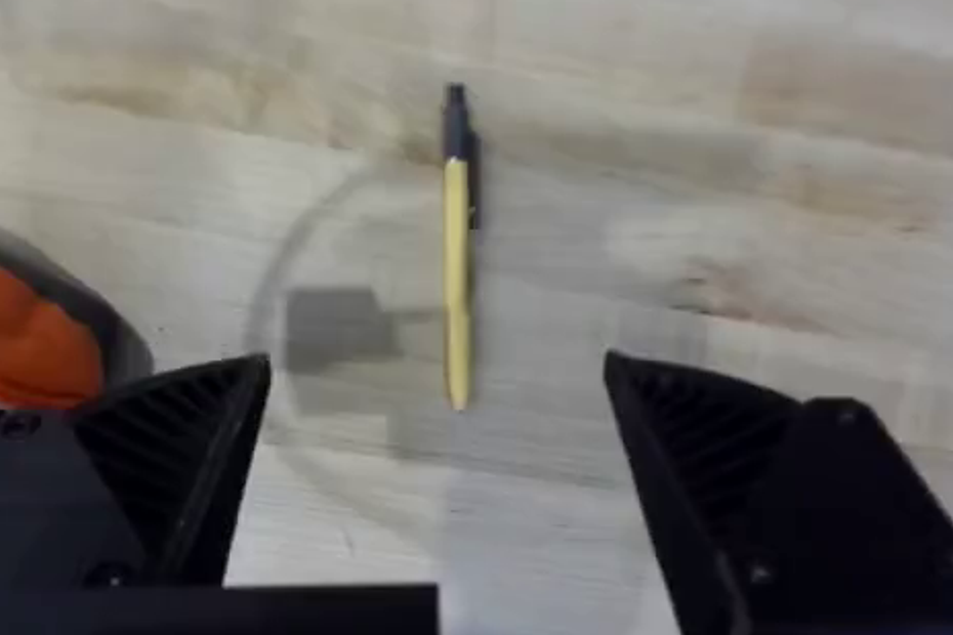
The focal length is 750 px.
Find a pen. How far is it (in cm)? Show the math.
Location: (458, 259)
Opposite edges: (461, 85), (461, 408)
Size in the image = 408 - 85 = 323 px
Real size ~ 14.5 cm
Depth = focal length * real size / size in the image = 750 * 14.5 / 323 = 33.7 cm
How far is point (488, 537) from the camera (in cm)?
35.9
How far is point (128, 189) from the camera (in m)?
0.332
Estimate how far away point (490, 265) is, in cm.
34.4
